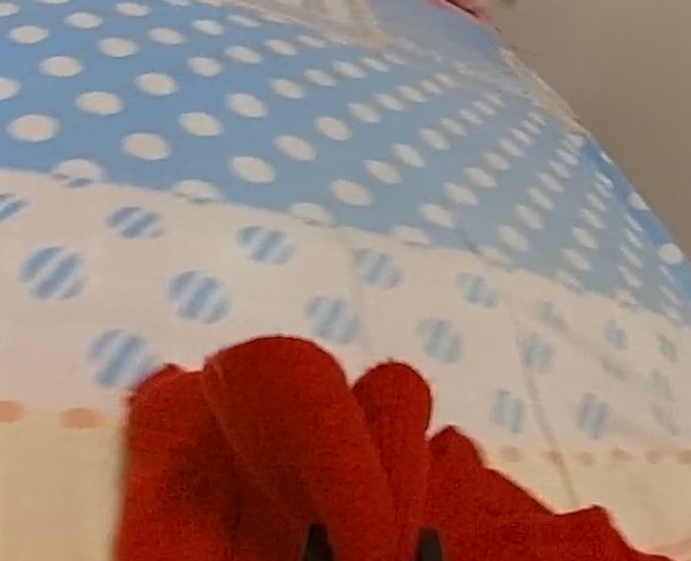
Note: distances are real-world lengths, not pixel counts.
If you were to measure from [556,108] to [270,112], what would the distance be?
1.895ft

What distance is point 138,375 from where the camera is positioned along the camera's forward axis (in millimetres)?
265

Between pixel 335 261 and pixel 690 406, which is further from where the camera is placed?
pixel 690 406

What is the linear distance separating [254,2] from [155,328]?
509mm

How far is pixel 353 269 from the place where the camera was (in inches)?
14.95

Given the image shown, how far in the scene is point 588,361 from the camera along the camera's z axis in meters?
0.426

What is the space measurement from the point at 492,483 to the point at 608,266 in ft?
1.114

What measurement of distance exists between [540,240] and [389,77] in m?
0.252

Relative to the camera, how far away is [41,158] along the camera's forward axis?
340 millimetres

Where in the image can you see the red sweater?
(283, 486)

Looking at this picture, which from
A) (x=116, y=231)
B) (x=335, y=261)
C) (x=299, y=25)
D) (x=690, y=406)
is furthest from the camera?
(x=299, y=25)

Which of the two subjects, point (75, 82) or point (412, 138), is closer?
point (75, 82)

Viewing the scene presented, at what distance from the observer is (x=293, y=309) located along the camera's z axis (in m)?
0.338

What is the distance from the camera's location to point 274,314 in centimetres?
32.9

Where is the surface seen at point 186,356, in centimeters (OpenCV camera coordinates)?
(-7.2, 3.3, 28.5)

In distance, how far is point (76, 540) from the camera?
202 millimetres

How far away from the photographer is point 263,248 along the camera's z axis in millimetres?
358

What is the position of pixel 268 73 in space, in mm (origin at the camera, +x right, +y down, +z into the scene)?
(-67, -182, 539)
